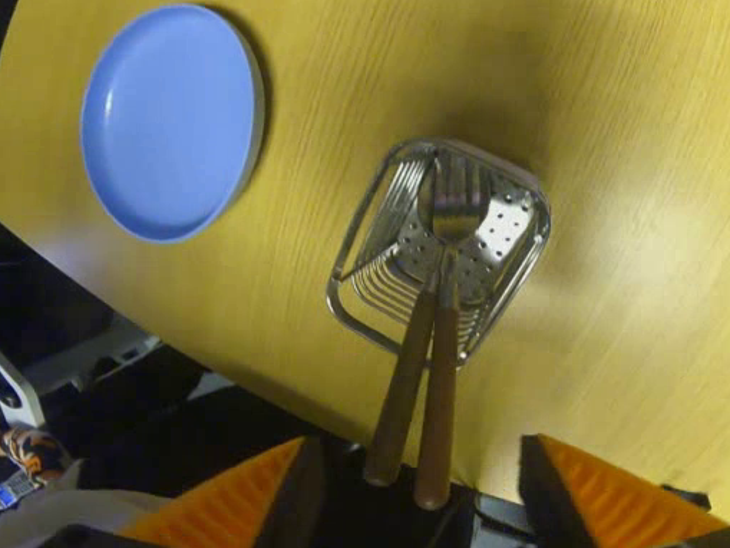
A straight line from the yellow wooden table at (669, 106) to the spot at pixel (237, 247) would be 32 cm long.
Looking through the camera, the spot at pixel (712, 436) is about 25 cm away.
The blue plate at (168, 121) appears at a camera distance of 34 cm.
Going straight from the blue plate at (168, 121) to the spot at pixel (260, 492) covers 34 cm.
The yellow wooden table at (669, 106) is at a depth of 21 cm.
